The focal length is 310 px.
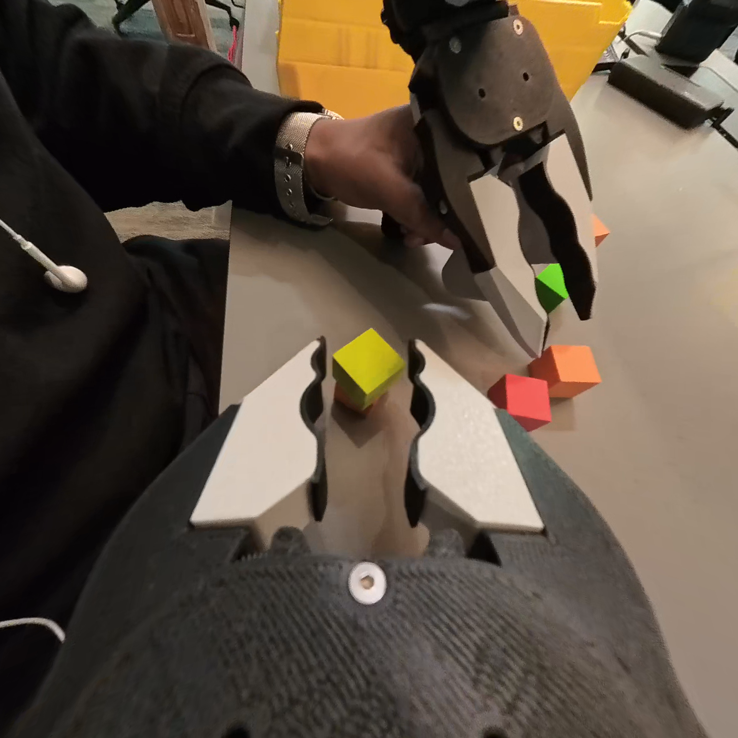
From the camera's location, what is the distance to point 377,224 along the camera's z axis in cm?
26.1

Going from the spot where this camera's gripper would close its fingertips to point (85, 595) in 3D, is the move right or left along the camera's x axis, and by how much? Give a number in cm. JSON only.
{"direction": "left", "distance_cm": 4.8}

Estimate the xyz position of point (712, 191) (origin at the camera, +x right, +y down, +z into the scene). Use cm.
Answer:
(37.0, -19.1, 33.3)

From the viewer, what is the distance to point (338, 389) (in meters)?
0.176

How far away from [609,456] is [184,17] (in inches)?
84.70

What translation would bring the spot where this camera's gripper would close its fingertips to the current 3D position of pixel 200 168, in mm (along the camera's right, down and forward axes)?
(-121, -129, 69)

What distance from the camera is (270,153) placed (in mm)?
201

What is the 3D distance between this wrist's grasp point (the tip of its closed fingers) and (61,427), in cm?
16.4

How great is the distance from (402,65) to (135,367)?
1.068ft

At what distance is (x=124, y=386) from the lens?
18.9 centimetres

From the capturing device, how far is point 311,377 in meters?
0.104

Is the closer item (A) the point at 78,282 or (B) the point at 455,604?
(B) the point at 455,604

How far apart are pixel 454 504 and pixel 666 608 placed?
0.615 feet

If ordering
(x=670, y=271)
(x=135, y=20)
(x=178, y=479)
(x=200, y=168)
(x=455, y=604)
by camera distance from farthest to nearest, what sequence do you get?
1. (x=135, y=20)
2. (x=670, y=271)
3. (x=200, y=168)
4. (x=178, y=479)
5. (x=455, y=604)

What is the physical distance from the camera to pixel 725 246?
29.4 cm

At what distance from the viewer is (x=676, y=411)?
210 mm

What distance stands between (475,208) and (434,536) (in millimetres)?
141

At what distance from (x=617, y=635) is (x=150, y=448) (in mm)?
227

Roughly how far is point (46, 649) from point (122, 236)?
4.454ft

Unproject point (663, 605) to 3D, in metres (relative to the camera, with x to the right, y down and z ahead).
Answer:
(0.151, 0.121, 0.159)

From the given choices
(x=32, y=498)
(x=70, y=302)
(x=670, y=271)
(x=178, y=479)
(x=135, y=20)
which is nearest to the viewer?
(x=178, y=479)

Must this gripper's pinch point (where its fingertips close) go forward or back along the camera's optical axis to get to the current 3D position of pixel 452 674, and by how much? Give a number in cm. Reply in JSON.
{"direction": "back", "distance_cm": 11.2}

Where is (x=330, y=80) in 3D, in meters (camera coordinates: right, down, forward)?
(-0.034, -0.256, 0.275)

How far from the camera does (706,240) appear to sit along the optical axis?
11.63 inches

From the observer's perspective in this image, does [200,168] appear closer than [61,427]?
No

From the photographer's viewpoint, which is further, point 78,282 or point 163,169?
point 163,169

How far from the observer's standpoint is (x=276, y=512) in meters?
0.065
